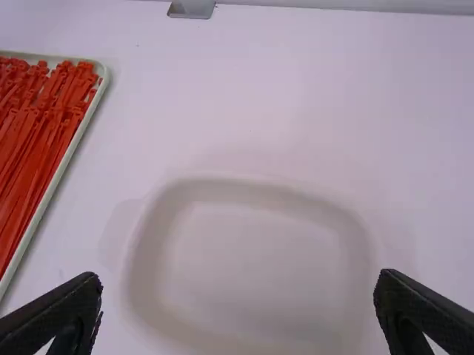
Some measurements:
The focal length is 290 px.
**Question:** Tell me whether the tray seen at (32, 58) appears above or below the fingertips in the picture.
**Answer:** Above

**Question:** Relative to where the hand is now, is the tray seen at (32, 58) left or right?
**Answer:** Left

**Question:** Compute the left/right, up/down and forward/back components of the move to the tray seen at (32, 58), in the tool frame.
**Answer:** 27.8 cm to the left / 5.2 cm up / 34.6 cm forward

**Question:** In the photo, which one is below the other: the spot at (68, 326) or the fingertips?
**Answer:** The spot at (68, 326)

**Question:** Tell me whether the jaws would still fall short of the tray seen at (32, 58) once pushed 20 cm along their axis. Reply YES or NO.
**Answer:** YES

